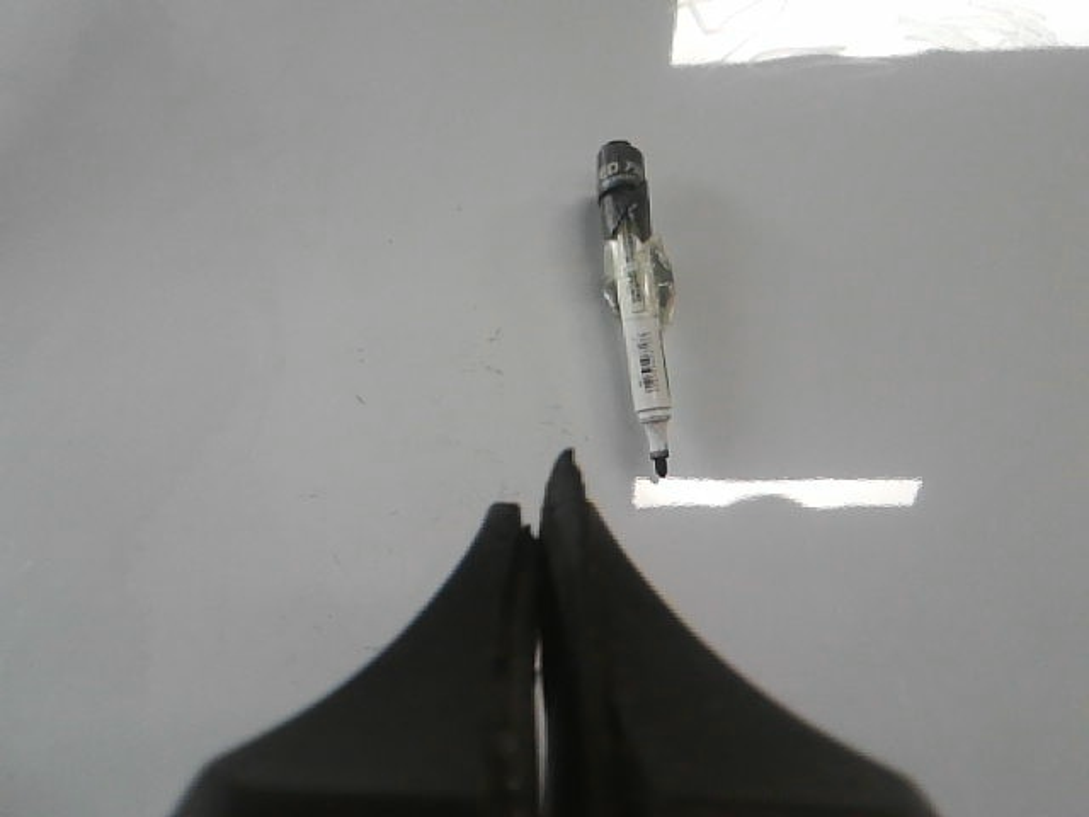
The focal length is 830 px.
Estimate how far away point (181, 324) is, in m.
0.363
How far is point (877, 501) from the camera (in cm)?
32.9
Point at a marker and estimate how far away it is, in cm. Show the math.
Pixel: (638, 307)
Edge pixels: (628, 142), (651, 459)
Apparent size = √((651 − 628)² + (459 − 142)²) = 318 px
Physical size ≈ 12.8 cm
Distance from the camera = focal length × physical size ÷ apparent size = 830 × 12.8 ÷ 318 = 33.4 cm
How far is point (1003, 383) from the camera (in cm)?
33.6
